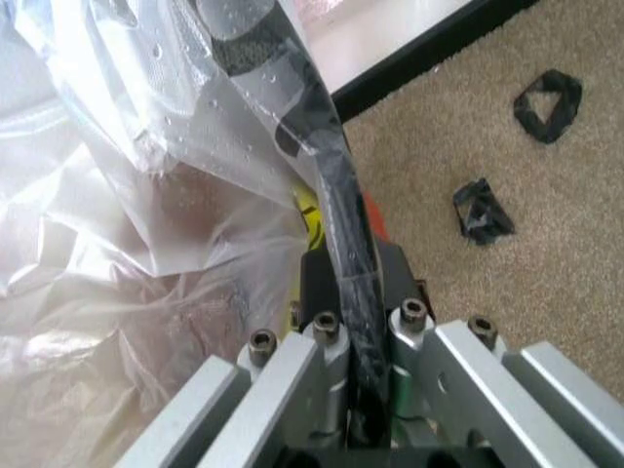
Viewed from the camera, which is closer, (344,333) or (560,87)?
(344,333)

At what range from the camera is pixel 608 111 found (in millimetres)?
342

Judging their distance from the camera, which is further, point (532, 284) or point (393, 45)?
point (393, 45)

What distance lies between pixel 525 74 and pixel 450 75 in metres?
0.087

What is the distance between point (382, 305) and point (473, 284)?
0.330 m

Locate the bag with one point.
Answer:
(116,245)

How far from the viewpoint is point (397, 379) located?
0.090 m

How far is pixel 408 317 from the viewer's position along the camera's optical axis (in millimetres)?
90

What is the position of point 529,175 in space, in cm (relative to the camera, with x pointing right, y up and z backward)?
(25.7, 5.4, -36.7)

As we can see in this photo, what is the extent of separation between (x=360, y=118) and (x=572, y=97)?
26.2 centimetres

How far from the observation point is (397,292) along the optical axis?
100 millimetres

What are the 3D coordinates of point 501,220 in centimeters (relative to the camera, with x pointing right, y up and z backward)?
(22.5, 1.4, -36.9)

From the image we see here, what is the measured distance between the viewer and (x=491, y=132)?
39.7 centimetres

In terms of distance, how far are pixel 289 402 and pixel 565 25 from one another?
49.4 cm

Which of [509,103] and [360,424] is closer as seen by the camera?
[360,424]

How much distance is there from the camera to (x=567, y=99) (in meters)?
0.362

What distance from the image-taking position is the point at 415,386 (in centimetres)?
8.9

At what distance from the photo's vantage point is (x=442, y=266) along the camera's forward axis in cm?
39.3
